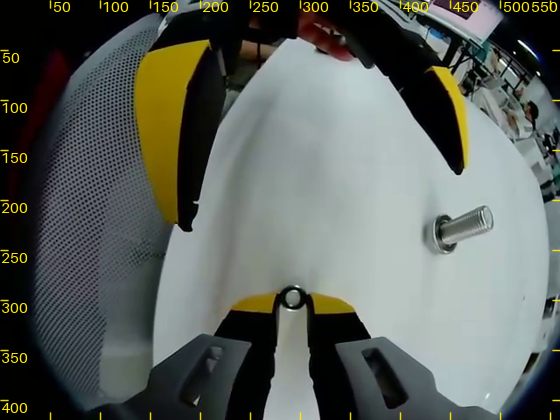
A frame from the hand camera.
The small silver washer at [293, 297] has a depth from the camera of 12.2 centimetres.
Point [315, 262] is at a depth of 13.1 centimetres.
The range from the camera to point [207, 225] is 14.1 centimetres.
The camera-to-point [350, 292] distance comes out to 12.3 centimetres.
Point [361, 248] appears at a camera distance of 13.3 centimetres.
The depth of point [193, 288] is 12.6 centimetres.
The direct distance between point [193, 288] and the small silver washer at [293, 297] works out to 7.9 centimetres.
